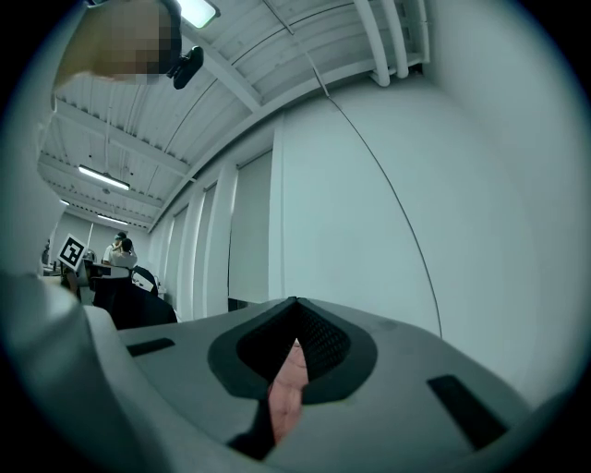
depth check: the point at (279, 114) beyond the point at (173, 179)? True or false?
false

depth check: the point at (367, 201) beyond the point at (405, 299)? True or false?
true

depth check: the point at (215, 227) beyond the point at (355, 276)? True or false?
true

depth of the point at (218, 193)
Give it in metres. Tell me briefly.
Somewhere near 1.4 meters.

What is the distance between the point at (215, 227) and the point at (405, 299), measured point to point (metres)? Answer in a sentence.
It's about 1.6 meters.

What's the distance between the point at (367, 201) and the point at (355, 276) (metres)? Tell me briefly.
Estimated: 0.4 meters.

